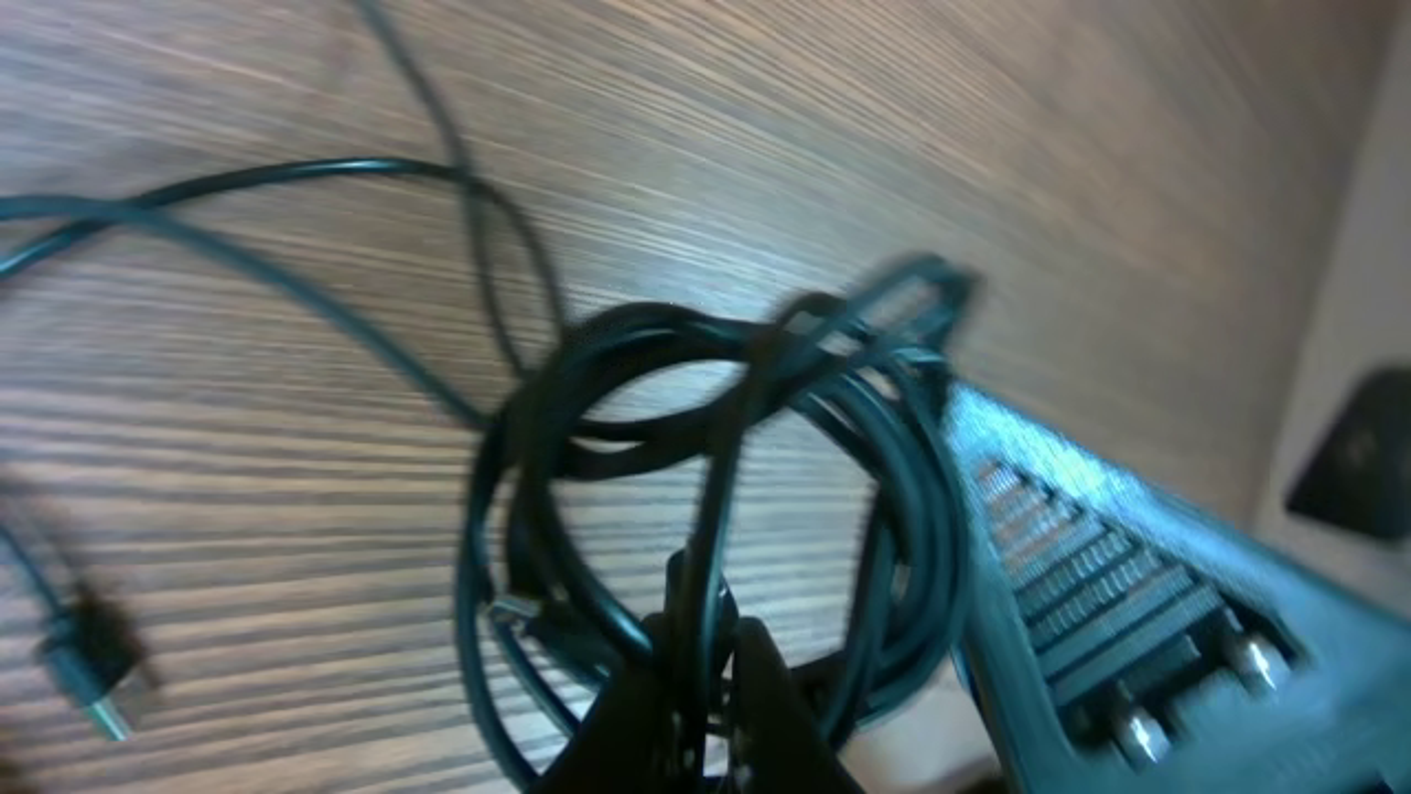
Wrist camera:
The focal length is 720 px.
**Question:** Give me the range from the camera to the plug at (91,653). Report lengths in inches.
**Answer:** ~6.3 in

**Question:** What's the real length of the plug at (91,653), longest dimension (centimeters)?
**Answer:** ~3.0 cm

